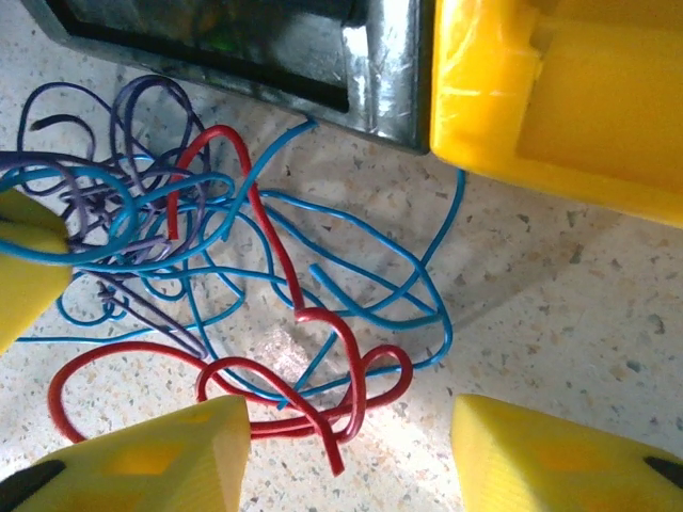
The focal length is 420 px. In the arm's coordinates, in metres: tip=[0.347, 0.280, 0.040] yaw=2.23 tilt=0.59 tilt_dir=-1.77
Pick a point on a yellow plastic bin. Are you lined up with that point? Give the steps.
Yellow plastic bin: at (556, 100)
Going straight down, the gripper lands at: (352, 412)
Error right in the picture ≈ 0.041 m
Error up in the picture ≈ 0.057 m
Picture right, in the arm's axes = (cos(yaw), sin(yaw)) = (cos(2.23), sin(2.23)) = (-0.612, 0.790)
Picture up, in the arm's axes = (-sin(yaw), cos(yaw)) = (-0.790, -0.612)
Move = error right × picture right + error up × picture up = 0.041 × (-0.612, 0.790) + 0.057 × (-0.790, -0.612) = (-0.070, -0.002) m
Target = tip + move = (0.347, 0.280) + (-0.070, -0.002) = (0.277, 0.278) m
Distance to move = √((-0.070)² + (-0.002)²) = 0.070 m
Lined up (within 0.02 m)? 0.070 ≥ 0.02, so no
